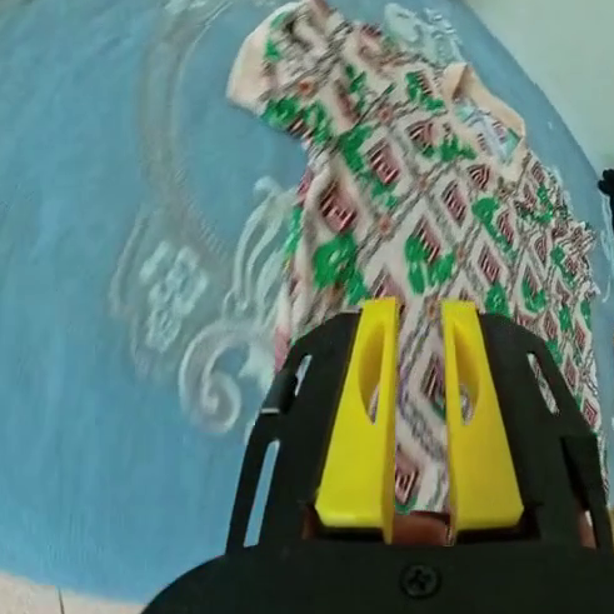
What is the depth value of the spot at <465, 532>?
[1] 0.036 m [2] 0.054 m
[2]
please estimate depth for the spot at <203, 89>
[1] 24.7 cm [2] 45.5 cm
[1]
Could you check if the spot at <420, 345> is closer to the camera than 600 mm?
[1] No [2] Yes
[2]
